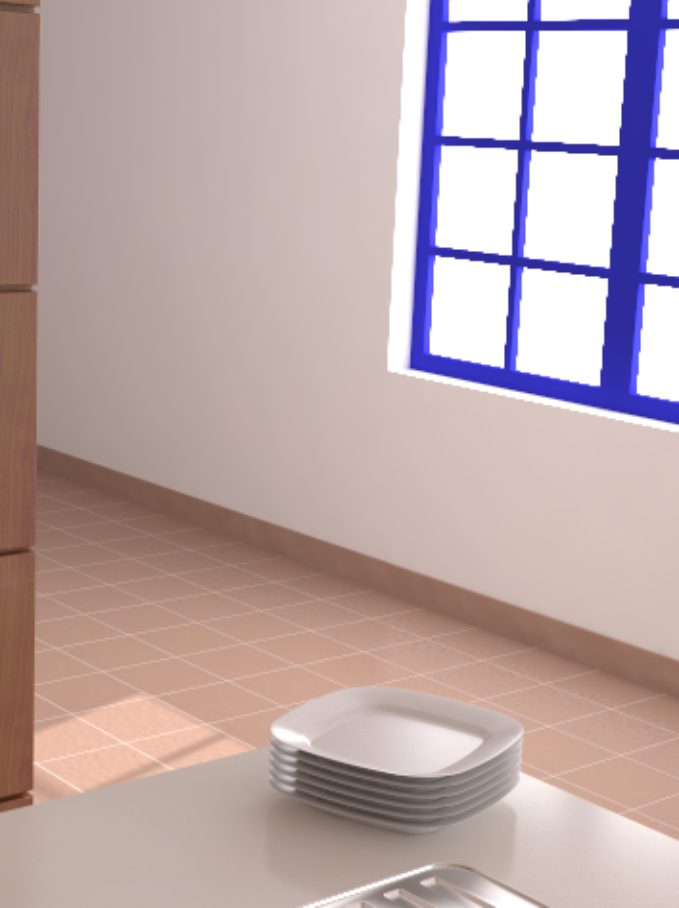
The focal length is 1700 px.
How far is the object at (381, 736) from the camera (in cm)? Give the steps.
Opposite edges: (287, 712), (504, 751)
Physical size: about 22.2 cm
Apparent size = sqrt((504 - 287)^2 + (751 - 712)^2) = 220 px
Distance = focal length * physical size / apparent size = 1700 * 22.2 / 220 = 171.5 cm
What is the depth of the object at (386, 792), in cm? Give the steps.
Opposite edges: (283, 789), (502, 799)
Physical size: about 22.1 cm
Apparent size = sqrt((502 - 283)^2 + (799 - 789)^2) = 219 px
Distance = focal length * physical size / apparent size = 1700 * 22.1 / 219 = 171.6 cm
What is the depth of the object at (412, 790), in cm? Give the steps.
Opposite edges: (270, 779), (516, 783)
Physical size: about 24.9 cm
Apparent size = sqrt((516 - 270)^2 + (783 - 779)^2) = 246 px
Distance = focal length * physical size / apparent size = 1700 * 24.9 / 246 = 172.1 cm
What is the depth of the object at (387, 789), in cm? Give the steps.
Opposite edges: (285, 789), (511, 788)
Physical size: about 22.9 cm
Apparent size = sqrt((511 - 285)^2 + (789 - 788)^2) = 226 px
Distance = focal length * physical size / apparent size = 1700 * 22.9 / 226 = 172.3 cm
